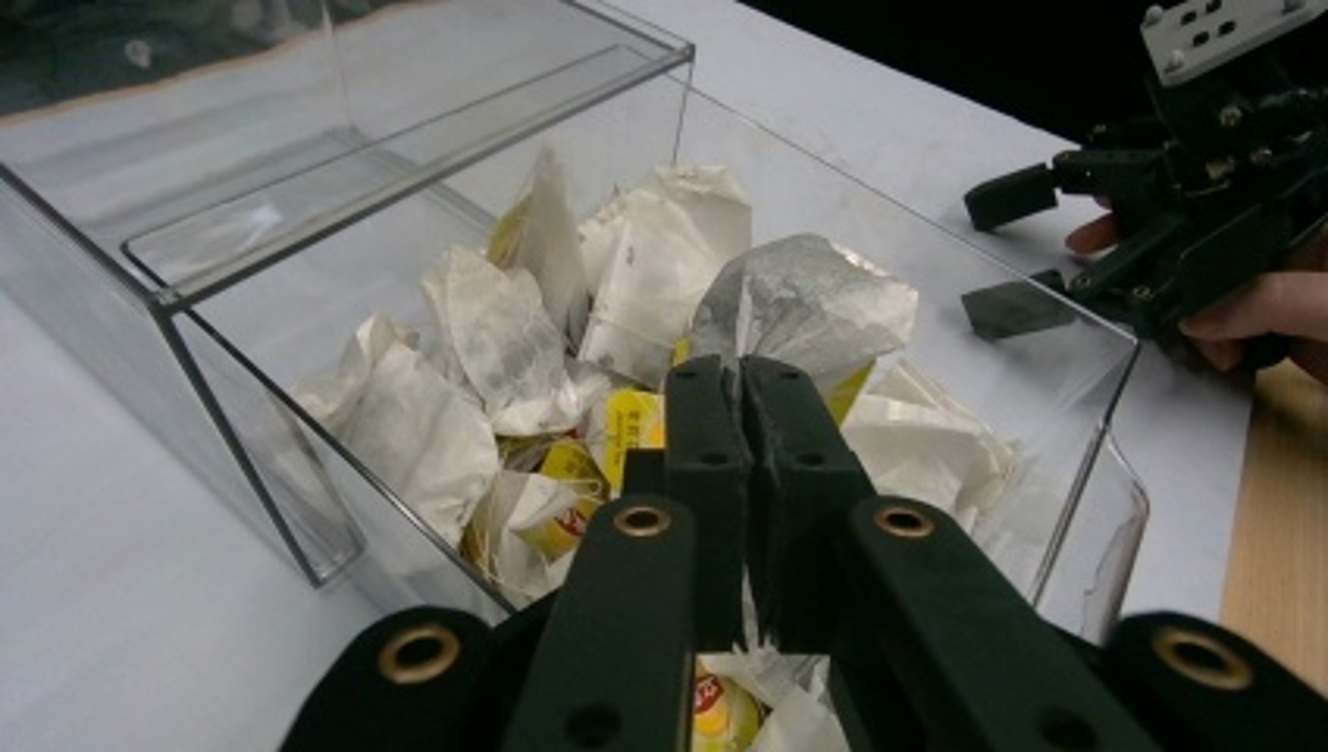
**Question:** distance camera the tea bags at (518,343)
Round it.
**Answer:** 18 cm

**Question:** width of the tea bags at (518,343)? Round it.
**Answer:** 3 cm

